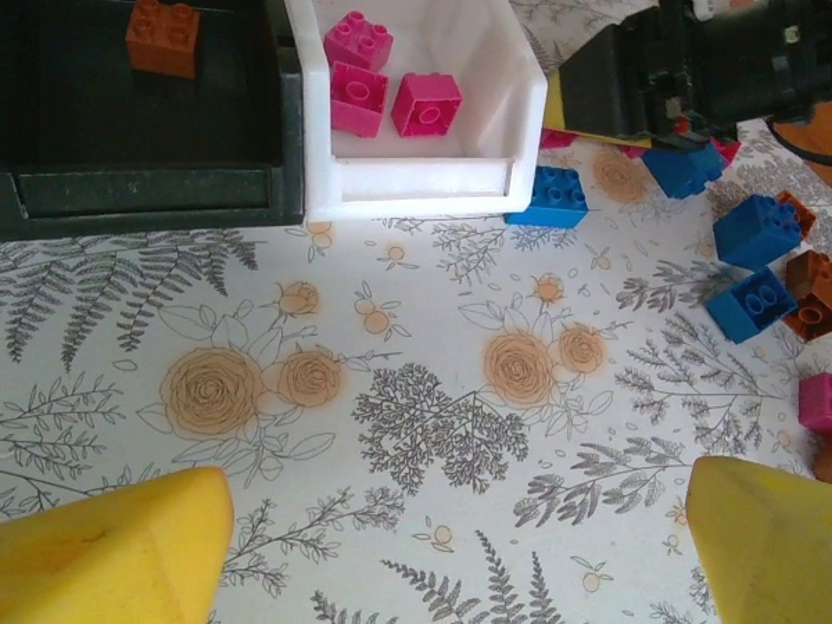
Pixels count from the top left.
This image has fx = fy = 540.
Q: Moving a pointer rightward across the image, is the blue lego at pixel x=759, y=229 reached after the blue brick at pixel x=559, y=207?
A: Yes.
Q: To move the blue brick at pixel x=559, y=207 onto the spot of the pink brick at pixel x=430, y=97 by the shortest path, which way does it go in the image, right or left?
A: Left.
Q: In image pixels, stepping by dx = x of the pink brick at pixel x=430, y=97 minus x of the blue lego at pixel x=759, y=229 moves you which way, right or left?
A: Left.
